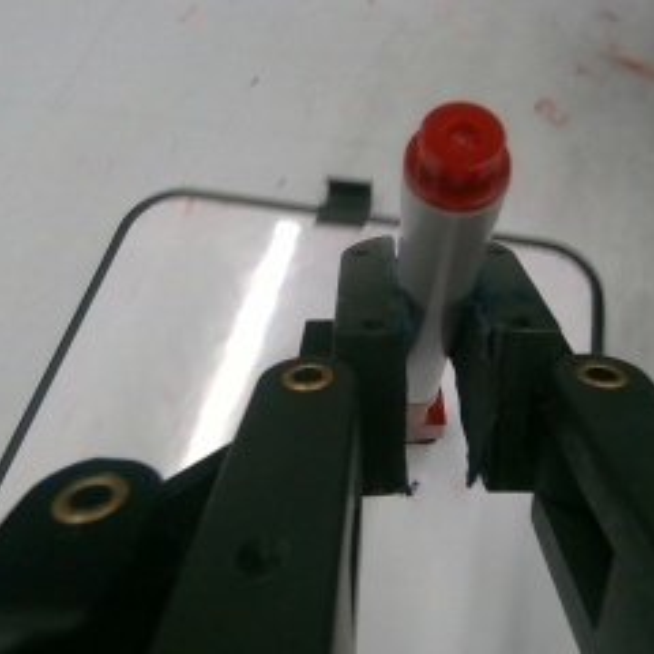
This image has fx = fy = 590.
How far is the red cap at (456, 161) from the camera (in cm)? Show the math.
Physical size ≈ 1.3 cm
Endpoints: (456, 104), (456, 211)
Size in the image = 211 - 104 = 107 px
Distance from the camera = focal length × physical size / size in the image = 590 × 1.3 / 107 = 7.2 cm
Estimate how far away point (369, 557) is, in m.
0.149
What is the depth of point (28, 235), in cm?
20.4
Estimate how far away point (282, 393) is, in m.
0.074
